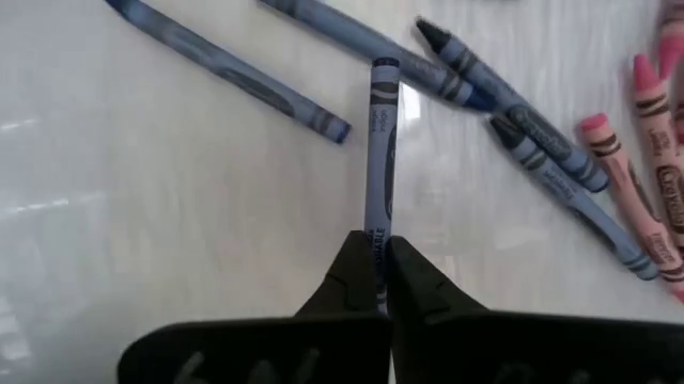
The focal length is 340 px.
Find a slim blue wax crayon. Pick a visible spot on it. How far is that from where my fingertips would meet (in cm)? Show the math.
Where the fingertips would meet: pixel (377, 252), depth ~ 10.9 cm
Slim blue wax crayon: pixel (569, 155), depth ~ 12.6 cm
Forward = object depth - fingertip depth = 12.6 - 10.9 = 1.7 cm
Right of the fingertips ~ 7.2 cm
Down from the fingertips ~ -3.3 cm
Straight-line distance = sqrt(forward**2 + right**2 + down**2) = sqrt(1.7**2 + 7.2**2 + (-3.3)**2) = 8.1 cm
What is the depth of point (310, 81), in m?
0.12
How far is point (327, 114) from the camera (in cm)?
11.9
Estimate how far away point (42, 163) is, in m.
0.12
